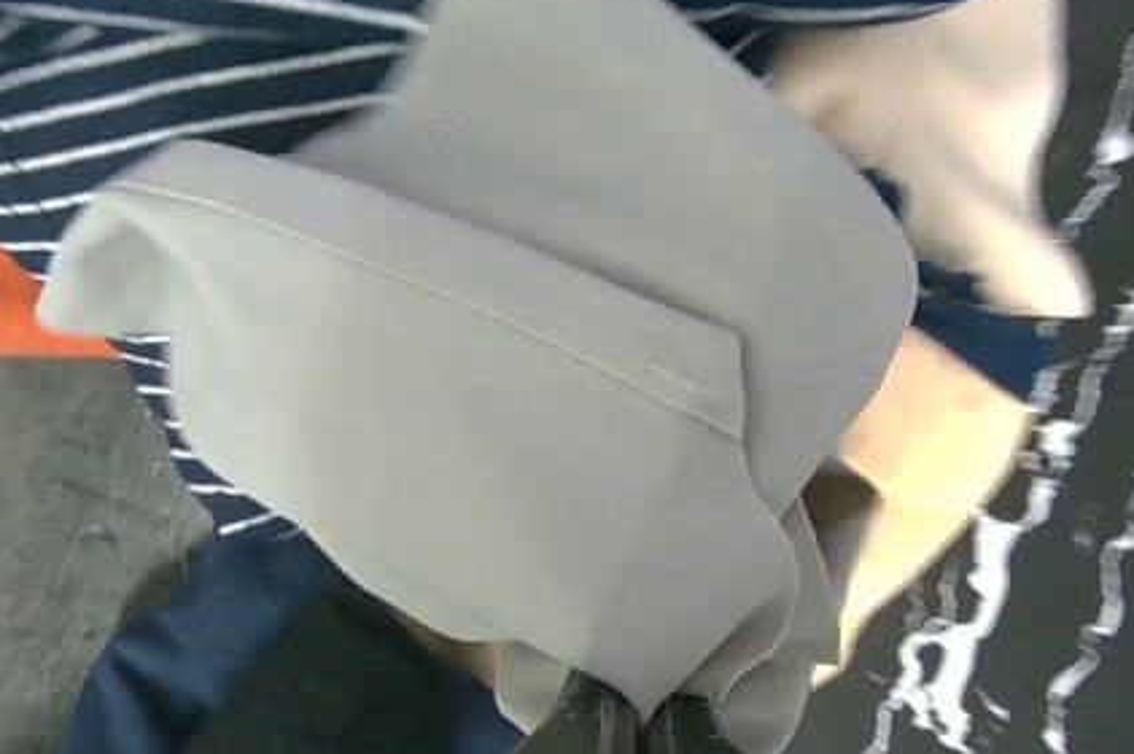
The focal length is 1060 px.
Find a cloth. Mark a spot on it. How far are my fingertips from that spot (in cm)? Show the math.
Where the fingertips would meet: at (642, 668), depth ≈ 14.9 cm
Cloth: at (585, 243), depth ≈ 12.8 cm
Forward = object depth - fingertip depth = 12.8 - 14.9 = -2.1 cm
Right of the fingertips ≈ -0.7 cm
Down from the fingertips ≈ -5.4 cm
Distance = √(forward² + right² + down²) = √((-2.1)² + (-0.7)² + (-5.4)²) = 5.8 cm
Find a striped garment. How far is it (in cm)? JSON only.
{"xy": [47, 28], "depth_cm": 14.3}
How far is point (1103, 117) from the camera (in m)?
0.240
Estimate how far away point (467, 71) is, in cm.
13.0
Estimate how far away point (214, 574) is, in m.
0.206
